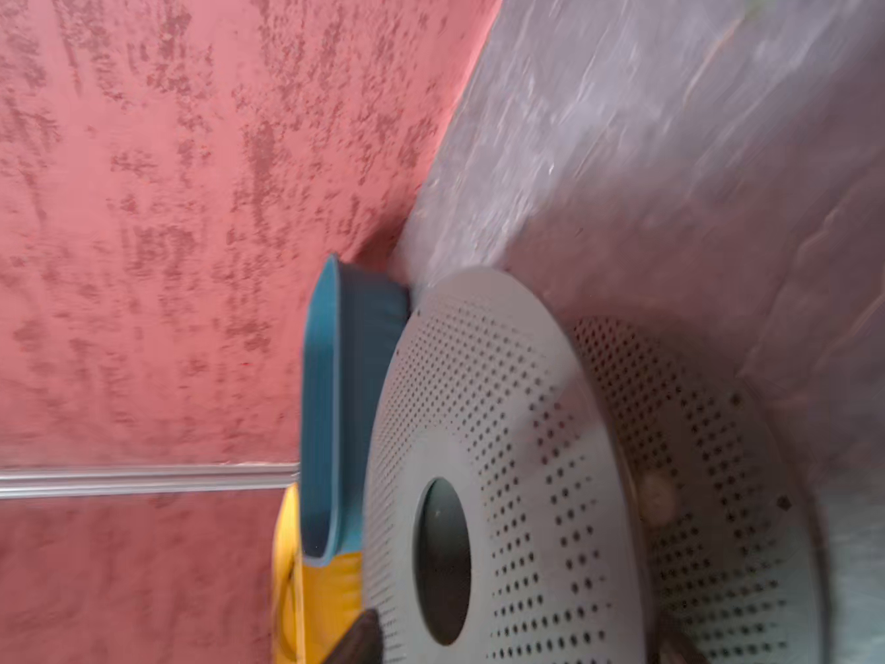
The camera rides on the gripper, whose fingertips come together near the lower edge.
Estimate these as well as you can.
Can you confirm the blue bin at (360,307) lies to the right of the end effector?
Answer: No
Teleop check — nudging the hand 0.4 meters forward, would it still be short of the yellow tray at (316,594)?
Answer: No
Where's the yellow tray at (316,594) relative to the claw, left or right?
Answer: The answer is left.
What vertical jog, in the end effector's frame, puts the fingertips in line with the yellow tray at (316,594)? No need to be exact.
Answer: Shift 26 centimeters down.
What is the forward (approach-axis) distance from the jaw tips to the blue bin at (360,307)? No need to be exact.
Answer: Approx. 29 centimeters.
